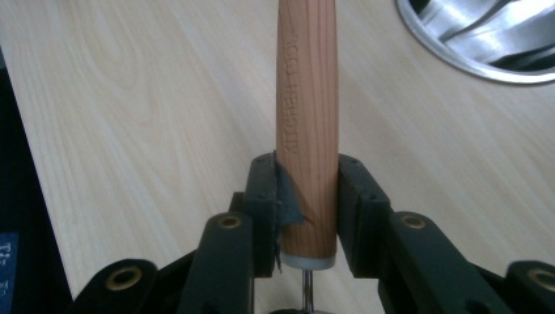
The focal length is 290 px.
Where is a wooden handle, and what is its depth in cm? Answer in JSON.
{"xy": [306, 29], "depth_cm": 9.0}
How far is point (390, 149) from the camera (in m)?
0.167
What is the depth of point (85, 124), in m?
0.166
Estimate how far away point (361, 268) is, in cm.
7.6
